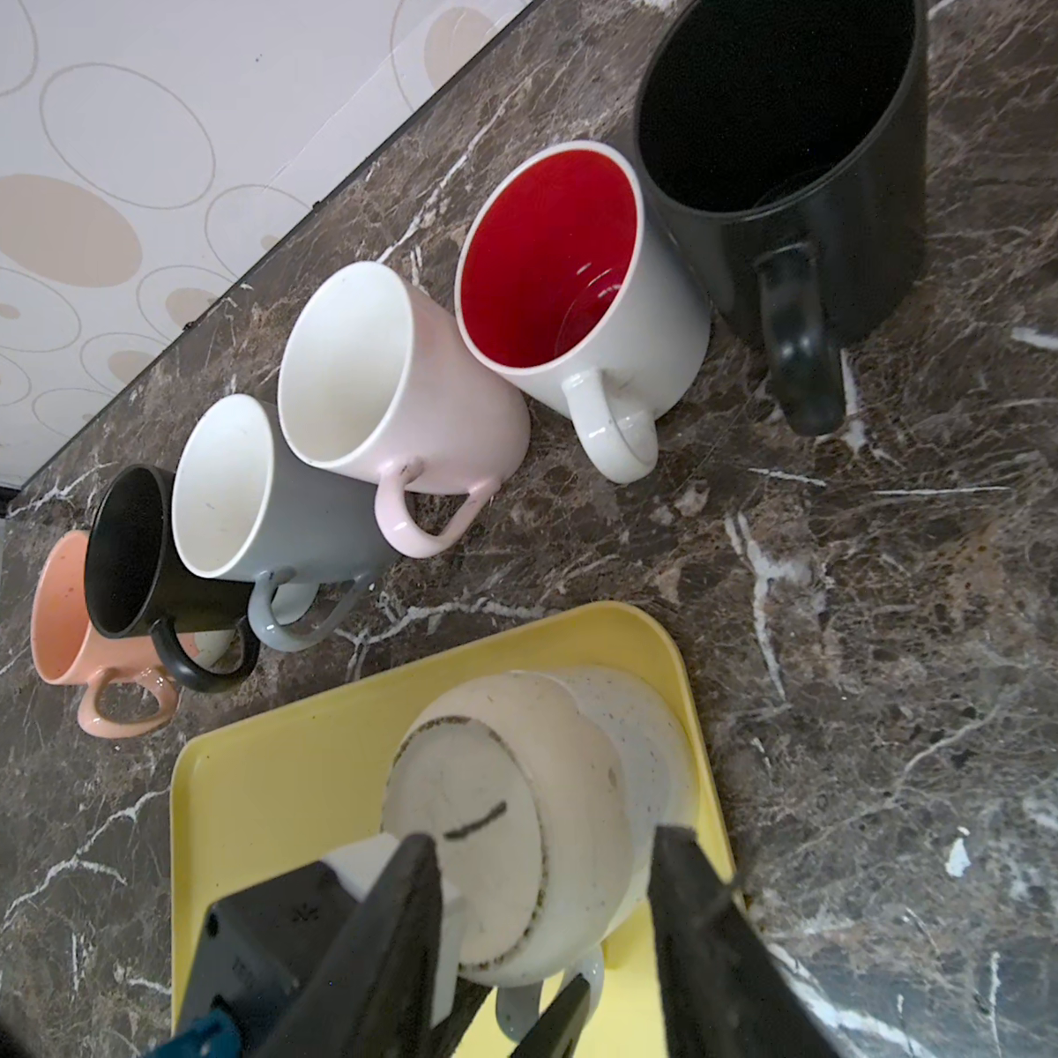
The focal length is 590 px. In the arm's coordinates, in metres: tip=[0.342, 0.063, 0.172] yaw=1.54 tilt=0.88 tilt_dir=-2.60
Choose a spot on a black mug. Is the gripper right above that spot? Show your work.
Black mug: pixel (786, 90)
Where the gripper would land: (771, 750)
Offset right in the picture ≈ 0.038 m
Offset up in the picture ≈ 0.214 m
Picture right, in the arm's axes = (cos(yaw), sin(yaw)) = (cos(1.54), sin(1.54)) = (0.031, 1.000)
Picture up, in the arm's axes = (-sin(yaw), cos(yaw)) = (-1.000, 0.031)
Move = offset right · picture right + offset up · picture up = 0.038 · (0.031, 1.000) + 0.214 · (-1.000, 0.031) = (-0.213, 0.045) m
Target = tip + move = (0.342, 0.063) + (-0.213, 0.045) = (0.129, 0.108) m
Length of the move = √((-0.213)² + 0.045²) = 0.218 m
Lined up (within 0.02 m)? 0.218 ≥ 0.02, so no
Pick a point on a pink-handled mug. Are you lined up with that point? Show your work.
Pink-handled mug: pixel (398, 413)
Where the gripper would land: (771, 750)
Offset right in the picture ≈ -0.102 m
Offset up in the picture ≈ 0.118 m
Picture right, in the arm's axes = (cos(yaw), sin(yaw)) = (cos(1.54), sin(1.54)) = (0.031, 1.000)
Picture up, in the arm's axes = (-sin(yaw), cos(yaw)) = (-1.000, 0.031)
Move = offset right · picture right + offset up · picture up = -0.102 · (0.031, 1.000) + 0.118 · (-1.000, 0.031) = (-0.121, -0.098) m
Target = tip + move = (0.342, 0.063) + (-0.121, -0.098) = (0.221, -0.035) m
Length of the move = √((-0.121)² + (-0.098)²) = 0.156 m
Lined up (within 0.02 m)? 0.156 ≥ 0.02, so no
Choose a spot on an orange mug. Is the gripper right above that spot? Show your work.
Orange mug: pixel (80, 659)
Where the gripper would land: (771, 750)
Offset right in the picture ≈ -0.363 m
Offset up in the picture ≈ 0.038 m
Picture right, in the arm's axes = (cos(yaw), sin(yaw)) = (cos(1.54), sin(1.54)) = (0.031, 1.000)
Picture up, in the arm's axes = (-sin(yaw), cos(yaw)) = (-1.000, 0.031)
Move = offset right · picture right + offset up · picture up = -0.363 · (0.031, 1.000) + 0.038 · (-1.000, 0.031) = (-0.049, -0.362) m
Target = tip + move = (0.342, 0.063) + (-0.049, -0.362) = (0.293, -0.299) m
Length of the move = √((-0.049)² + (-0.362)²) = 0.365 m
Lined up (within 0.02 m)? 0.365 ≥ 0.02, so no
